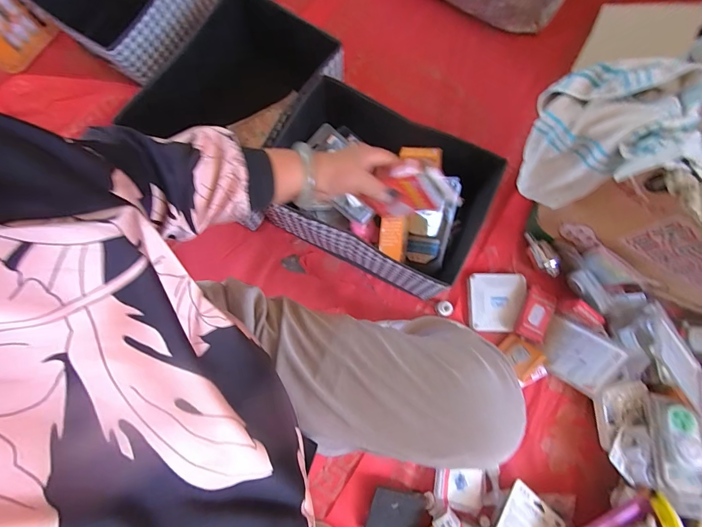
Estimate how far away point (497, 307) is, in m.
0.779
